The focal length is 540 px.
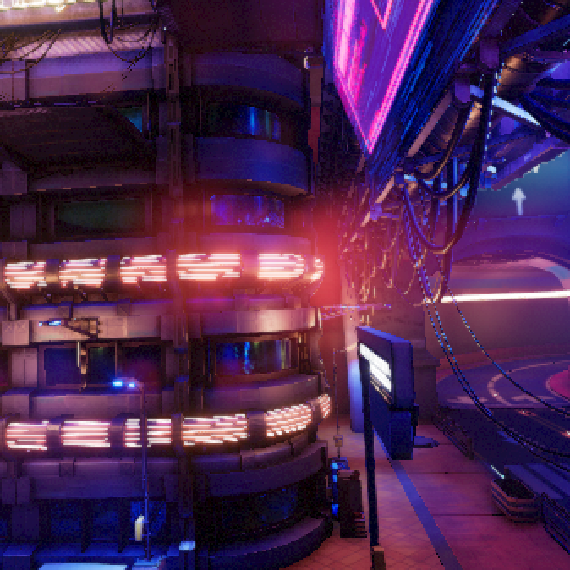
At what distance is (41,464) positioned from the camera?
1616 cm

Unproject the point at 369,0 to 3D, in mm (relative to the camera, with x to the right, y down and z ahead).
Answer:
(1445, -4941, 9307)

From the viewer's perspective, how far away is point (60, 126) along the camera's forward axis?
1344cm

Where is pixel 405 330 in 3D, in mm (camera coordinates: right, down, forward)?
(8020, 3016, 37347)

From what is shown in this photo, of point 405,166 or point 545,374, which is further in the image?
point 545,374

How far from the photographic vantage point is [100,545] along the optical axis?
54.0ft

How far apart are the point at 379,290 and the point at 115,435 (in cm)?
2531

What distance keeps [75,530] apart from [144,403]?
5.33 meters

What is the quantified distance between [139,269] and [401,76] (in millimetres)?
9289

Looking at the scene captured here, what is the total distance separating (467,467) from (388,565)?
10.8m

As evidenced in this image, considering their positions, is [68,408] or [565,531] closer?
[68,408]

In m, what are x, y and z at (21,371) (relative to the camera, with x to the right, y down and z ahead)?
(-8.36, 2.70, 16.72)

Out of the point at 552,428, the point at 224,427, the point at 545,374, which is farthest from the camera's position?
the point at 545,374

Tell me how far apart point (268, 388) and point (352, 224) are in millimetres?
12098

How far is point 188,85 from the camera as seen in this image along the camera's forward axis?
53.3ft

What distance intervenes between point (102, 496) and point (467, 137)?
1392 cm

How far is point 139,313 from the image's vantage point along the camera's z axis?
16.2m

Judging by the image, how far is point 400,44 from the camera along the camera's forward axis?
342 inches

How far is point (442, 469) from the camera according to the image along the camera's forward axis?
25832 mm

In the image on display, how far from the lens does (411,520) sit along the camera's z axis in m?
20.0

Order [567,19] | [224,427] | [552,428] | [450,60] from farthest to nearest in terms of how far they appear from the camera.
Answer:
[552,428] > [224,427] > [450,60] > [567,19]

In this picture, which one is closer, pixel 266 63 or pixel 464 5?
pixel 464 5

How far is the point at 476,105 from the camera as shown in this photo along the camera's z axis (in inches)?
358
